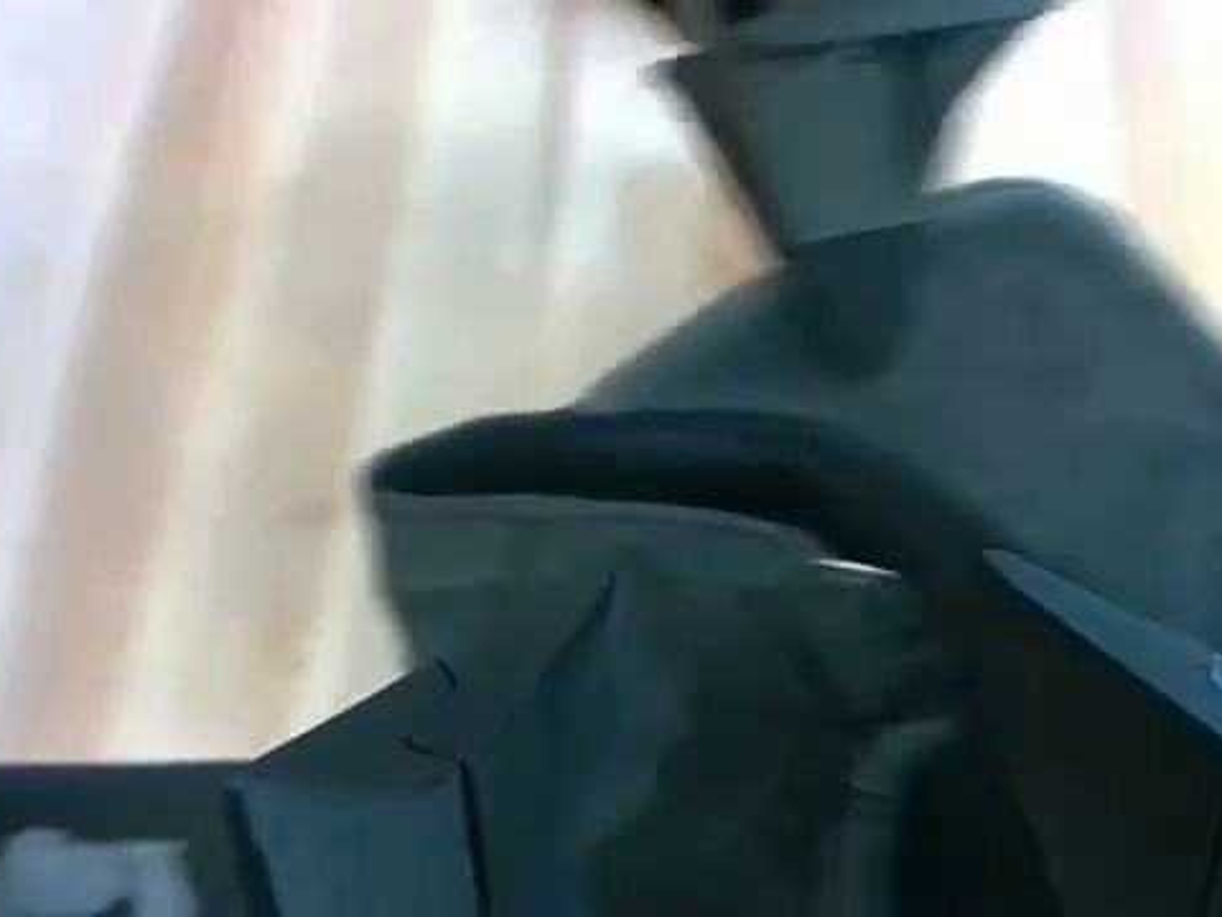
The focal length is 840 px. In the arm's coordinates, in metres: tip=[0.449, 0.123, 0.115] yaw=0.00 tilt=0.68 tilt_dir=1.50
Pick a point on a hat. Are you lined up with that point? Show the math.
Hat: at (739, 612)
Where the gripper would land, going straight down: (769, 644)
Error right in the picture ≈ -0.007 m
Error up in the picture ≈ 0.006 m
Picture right, in the arm's axes = (cos(yaw), sin(yaw)) = (cos(0.00), sin(0.00)) = (1.000, 0.000)
Picture up, in the arm's axes = (-sin(yaw), cos(yaw)) = (0.000, 1.000)
Move = error right * picture right + error up * picture up = -0.007 * (1.000, 0.000) + 0.006 * (0.000, 1.000) = (-0.007, 0.006) m
Goal = tip + move = (0.449, 0.123) + (-0.007, 0.006) = (0.442, 0.129) m
Distance to move = sqrt((-0.007)^2 + 0.006^2) = 0.009 m
Lined up (within 0.02 m)? 0.009 < 0.02, so yes
